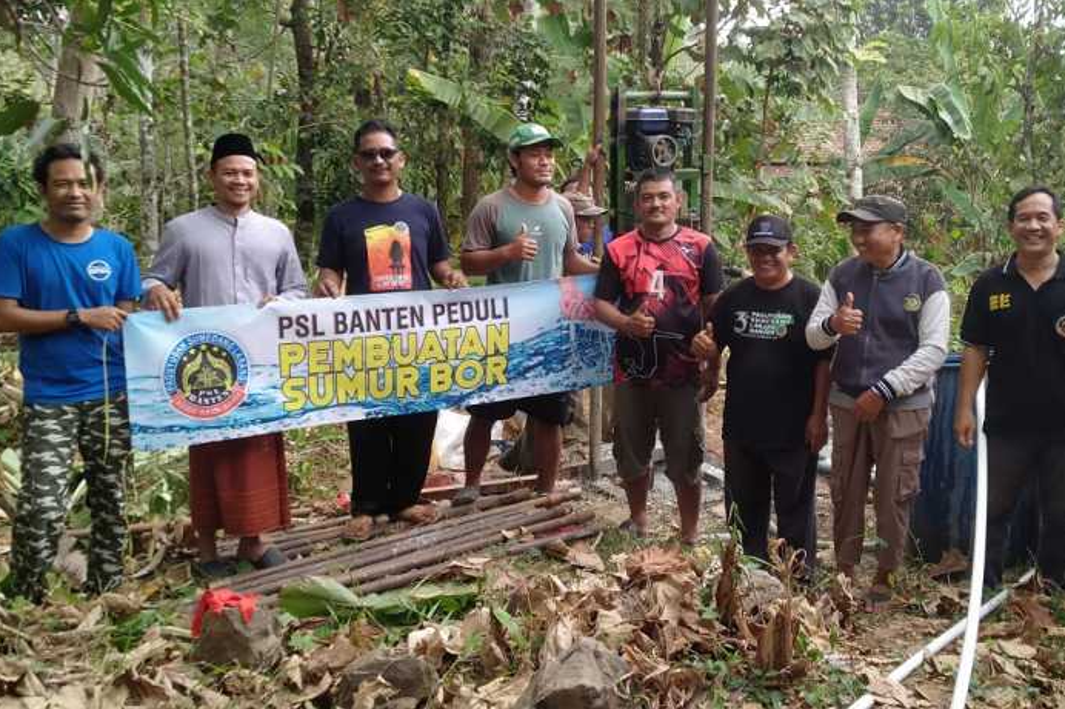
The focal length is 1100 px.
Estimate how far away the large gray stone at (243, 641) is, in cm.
368.0
